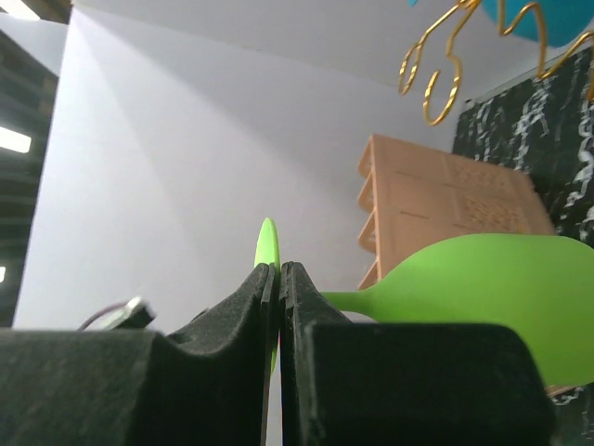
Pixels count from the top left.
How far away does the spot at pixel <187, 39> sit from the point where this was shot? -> about 85.3 cm
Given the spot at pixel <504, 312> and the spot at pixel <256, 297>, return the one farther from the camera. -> the spot at pixel <504, 312>
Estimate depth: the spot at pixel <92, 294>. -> about 86.4 cm
